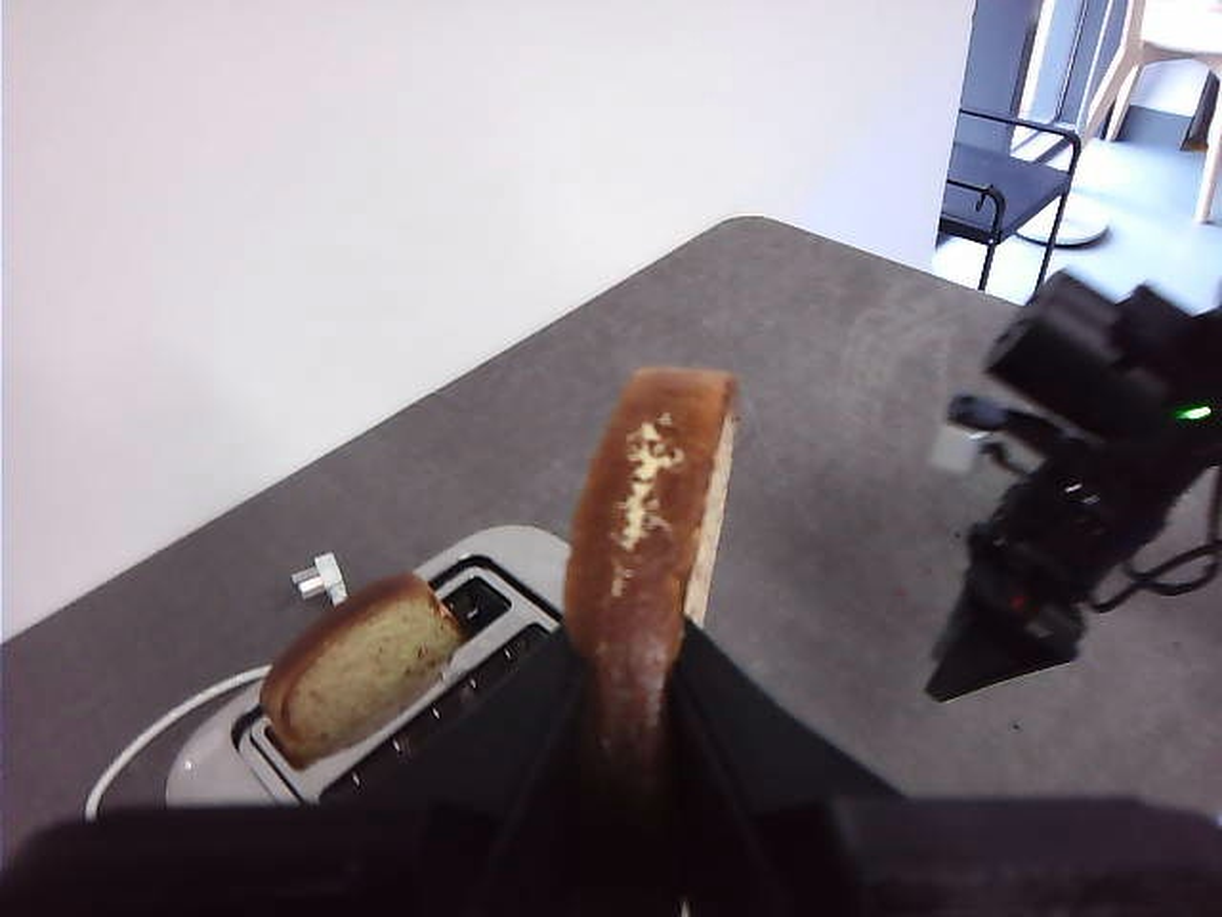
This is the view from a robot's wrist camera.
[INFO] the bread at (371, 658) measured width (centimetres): 6
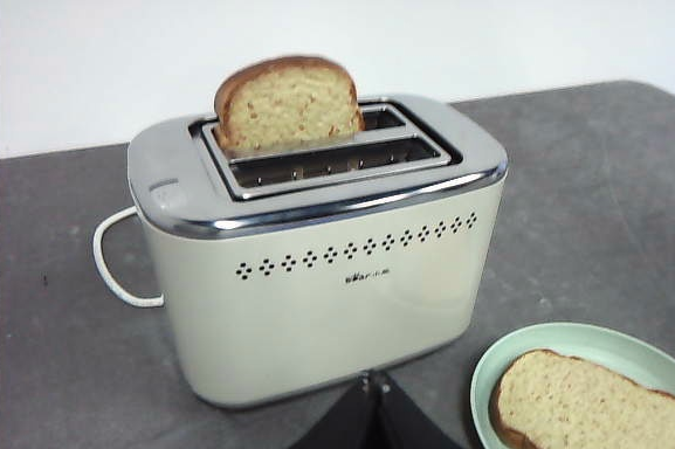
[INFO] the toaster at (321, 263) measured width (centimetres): 18
